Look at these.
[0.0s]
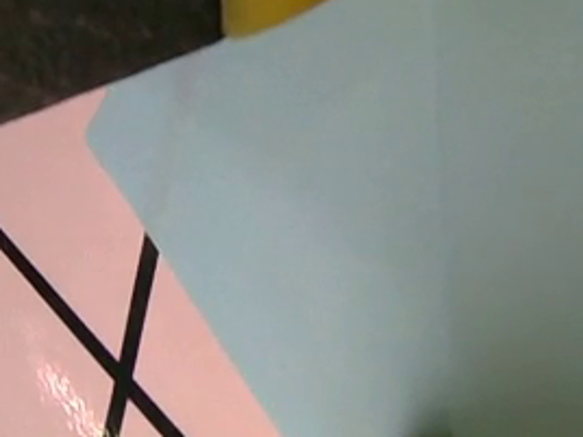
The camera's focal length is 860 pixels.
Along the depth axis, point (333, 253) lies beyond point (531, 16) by 1 inch.
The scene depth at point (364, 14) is 4 inches.
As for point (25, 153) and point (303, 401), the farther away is point (25, 153).
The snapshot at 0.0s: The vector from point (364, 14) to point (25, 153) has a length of 3 inches.
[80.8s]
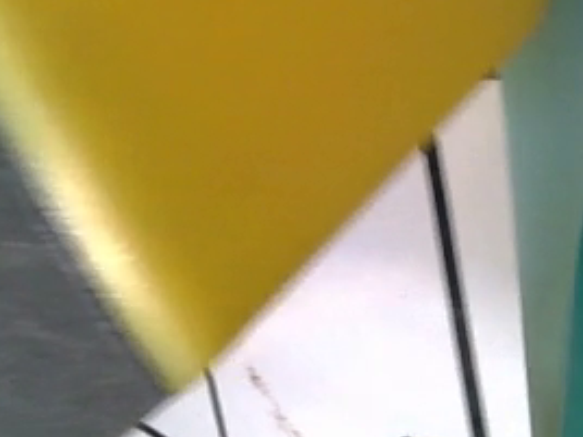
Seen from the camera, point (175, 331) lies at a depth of 2 inches.
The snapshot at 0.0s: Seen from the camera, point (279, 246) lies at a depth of 4 inches.
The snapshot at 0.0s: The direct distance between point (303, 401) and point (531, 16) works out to 2 inches.
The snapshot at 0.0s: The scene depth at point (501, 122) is 3 inches.
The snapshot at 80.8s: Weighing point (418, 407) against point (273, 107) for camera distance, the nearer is point (273, 107).
